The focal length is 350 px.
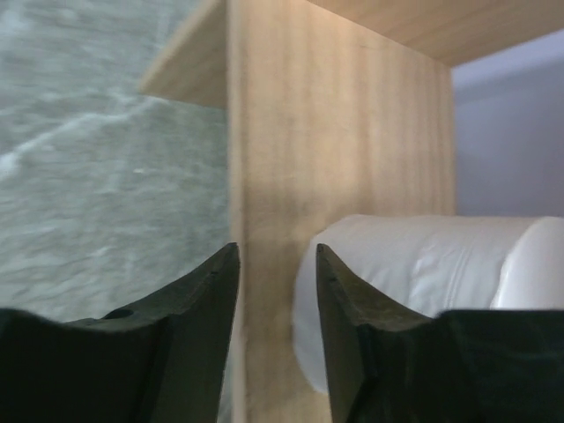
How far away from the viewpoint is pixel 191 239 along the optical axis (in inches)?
14.70

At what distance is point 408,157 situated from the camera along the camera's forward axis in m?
0.248

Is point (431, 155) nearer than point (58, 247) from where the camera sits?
Yes

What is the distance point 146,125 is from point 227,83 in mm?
98

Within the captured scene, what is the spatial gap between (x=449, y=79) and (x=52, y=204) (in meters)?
0.354

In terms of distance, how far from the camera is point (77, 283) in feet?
1.016

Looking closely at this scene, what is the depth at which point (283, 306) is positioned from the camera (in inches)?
7.14

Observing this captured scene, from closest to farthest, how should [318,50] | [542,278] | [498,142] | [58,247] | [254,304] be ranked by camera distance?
[542,278] → [254,304] → [318,50] → [58,247] → [498,142]

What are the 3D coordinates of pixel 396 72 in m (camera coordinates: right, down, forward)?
(0.075, -0.096, 0.241)

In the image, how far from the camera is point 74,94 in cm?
31.0

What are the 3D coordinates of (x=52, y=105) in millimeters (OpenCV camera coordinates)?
(-207, -91, 300)

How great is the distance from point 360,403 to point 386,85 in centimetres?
21.5

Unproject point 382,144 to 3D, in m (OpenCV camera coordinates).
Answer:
(0.062, -0.044, 0.230)

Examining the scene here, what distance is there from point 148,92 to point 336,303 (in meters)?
0.329

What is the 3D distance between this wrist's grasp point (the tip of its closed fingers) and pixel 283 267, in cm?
3.5

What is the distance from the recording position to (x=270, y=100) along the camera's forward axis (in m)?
0.179

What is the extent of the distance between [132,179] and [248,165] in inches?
8.42

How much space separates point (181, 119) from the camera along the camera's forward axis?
14.51 inches

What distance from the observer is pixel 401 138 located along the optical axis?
24.3cm

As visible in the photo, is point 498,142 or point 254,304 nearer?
point 254,304

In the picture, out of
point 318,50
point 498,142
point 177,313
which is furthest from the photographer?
point 498,142

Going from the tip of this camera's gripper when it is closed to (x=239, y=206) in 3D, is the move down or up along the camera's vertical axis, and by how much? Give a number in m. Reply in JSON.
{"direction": "up", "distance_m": 0.020}

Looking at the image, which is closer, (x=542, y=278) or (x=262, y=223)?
(x=542, y=278)

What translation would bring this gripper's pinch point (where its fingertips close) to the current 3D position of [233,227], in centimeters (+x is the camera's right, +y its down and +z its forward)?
(-2.2, -0.9, 2.6)

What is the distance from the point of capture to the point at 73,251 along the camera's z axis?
30.8cm

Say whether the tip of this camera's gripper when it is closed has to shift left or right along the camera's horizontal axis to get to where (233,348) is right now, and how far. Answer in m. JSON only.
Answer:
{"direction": "left", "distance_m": 0.023}

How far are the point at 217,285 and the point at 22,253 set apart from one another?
0.893 ft
